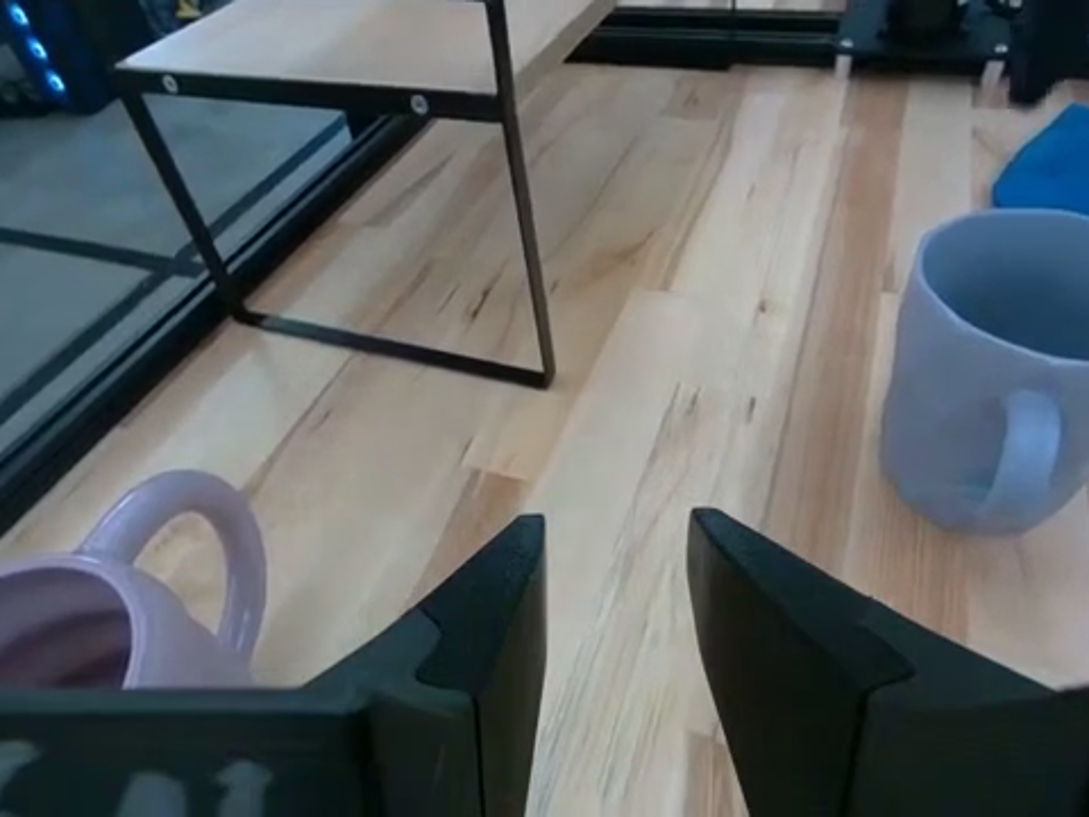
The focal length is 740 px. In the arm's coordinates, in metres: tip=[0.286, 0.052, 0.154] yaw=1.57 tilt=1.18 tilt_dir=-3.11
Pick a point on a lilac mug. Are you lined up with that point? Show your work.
Lilac mug: at (17, 659)
Spot straight below the gripper: below the picture
Offset right in the picture: about -0.162 m
Offset up in the picture: about 0.033 m
Picture right, in the arm's axes = (cos(yaw), sin(yaw)) = (cos(1.57), sin(1.57)) = (0.001, 1.000)
Picture up, in the arm's axes = (-sin(yaw), cos(yaw)) = (-1.000, 0.001)
Move = offset right * picture right + offset up * picture up = -0.162 * (0.001, 1.000) + 0.033 * (-1.000, 0.001) = (-0.033, -0.162) m
Target = tip + move = (0.286, 0.052) + (-0.033, -0.162) = (0.253, -0.110) m
Distance to move = sqrt((-0.033)^2 + (-0.162)^2) = 0.165 m
Lined up (within 0.02 m)? 0.165 >= 0.02, so no
